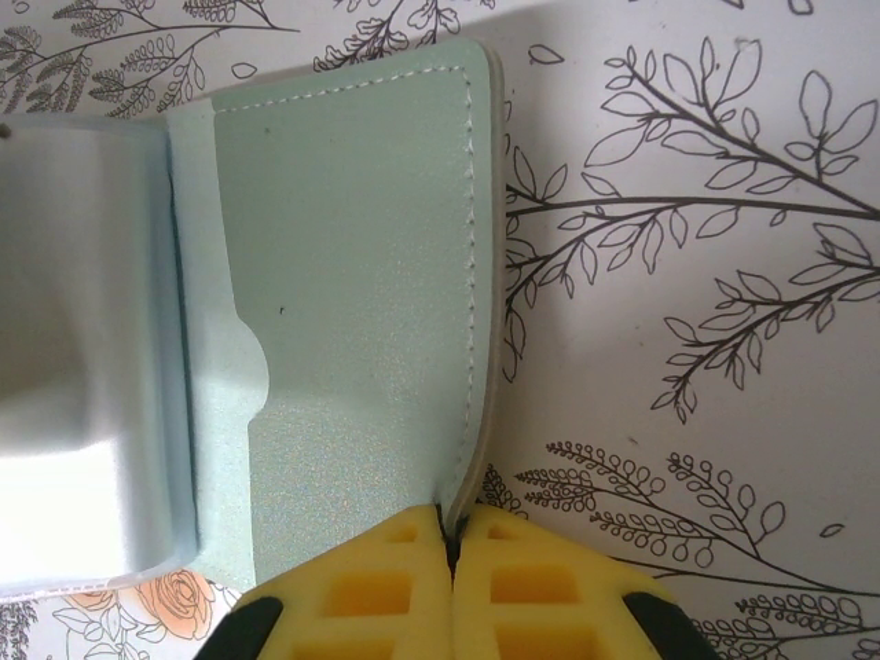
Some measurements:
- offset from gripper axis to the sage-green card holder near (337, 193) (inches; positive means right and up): -0.8, 2.1
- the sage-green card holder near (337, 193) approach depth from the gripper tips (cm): 2.4
